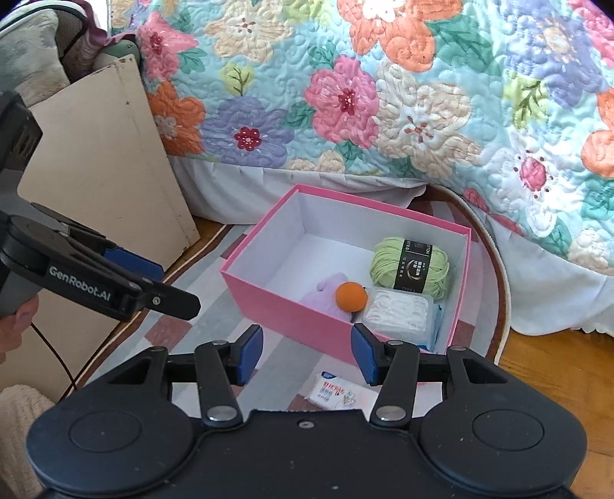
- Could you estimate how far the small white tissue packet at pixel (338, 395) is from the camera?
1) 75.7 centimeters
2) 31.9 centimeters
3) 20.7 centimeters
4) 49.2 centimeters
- 2
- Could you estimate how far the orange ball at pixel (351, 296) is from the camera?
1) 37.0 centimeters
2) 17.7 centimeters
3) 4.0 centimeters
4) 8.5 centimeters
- 1
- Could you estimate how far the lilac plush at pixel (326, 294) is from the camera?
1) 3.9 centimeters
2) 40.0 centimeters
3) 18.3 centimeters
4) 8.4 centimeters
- 2
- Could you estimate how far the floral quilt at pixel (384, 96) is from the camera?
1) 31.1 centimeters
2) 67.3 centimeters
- 1
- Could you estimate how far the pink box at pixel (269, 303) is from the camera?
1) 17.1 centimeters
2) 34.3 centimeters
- 2
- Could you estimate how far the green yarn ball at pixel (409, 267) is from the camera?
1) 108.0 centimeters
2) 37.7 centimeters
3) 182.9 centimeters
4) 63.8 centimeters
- 2
